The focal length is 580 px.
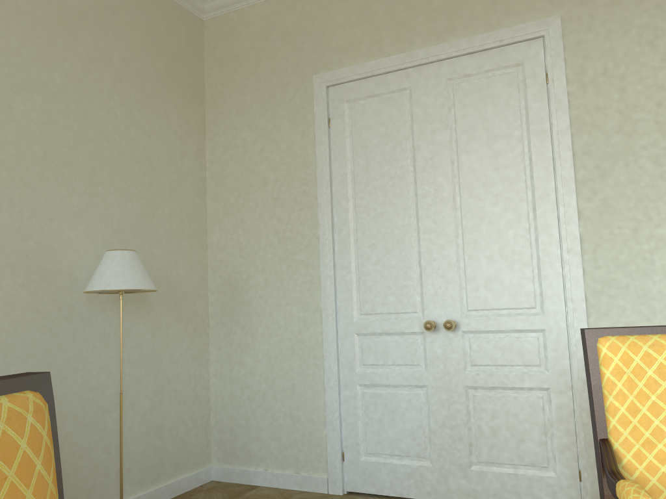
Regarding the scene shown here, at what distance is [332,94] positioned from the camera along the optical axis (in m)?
3.98

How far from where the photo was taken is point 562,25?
3.33 meters

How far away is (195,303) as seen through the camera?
4.17 metres

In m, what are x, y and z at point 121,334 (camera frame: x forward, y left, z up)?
(3.13, 1.15, -0.46)

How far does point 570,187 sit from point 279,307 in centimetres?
203

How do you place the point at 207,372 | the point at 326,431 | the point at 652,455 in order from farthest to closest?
the point at 207,372
the point at 326,431
the point at 652,455

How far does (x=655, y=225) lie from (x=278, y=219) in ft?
7.66

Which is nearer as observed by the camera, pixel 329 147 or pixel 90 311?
pixel 90 311

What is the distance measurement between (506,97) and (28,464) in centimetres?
324

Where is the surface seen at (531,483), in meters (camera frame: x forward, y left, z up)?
(3.22, -1.11, -1.31)

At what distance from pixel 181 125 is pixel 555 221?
2.65 metres

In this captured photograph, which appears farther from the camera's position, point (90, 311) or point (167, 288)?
point (167, 288)

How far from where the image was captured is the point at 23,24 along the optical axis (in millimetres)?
3108

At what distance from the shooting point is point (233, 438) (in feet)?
13.5

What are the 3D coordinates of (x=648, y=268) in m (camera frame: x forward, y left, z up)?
(3.04, -1.66, -0.10)

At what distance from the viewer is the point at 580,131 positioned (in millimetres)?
3242

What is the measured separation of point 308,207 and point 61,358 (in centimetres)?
179

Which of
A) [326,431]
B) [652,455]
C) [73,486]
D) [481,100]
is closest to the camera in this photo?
[652,455]

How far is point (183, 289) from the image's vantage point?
4.07m

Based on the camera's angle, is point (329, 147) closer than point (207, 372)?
Yes

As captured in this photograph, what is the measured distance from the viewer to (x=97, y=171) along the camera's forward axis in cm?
347

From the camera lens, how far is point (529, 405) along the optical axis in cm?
326

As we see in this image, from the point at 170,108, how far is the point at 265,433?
2385 mm
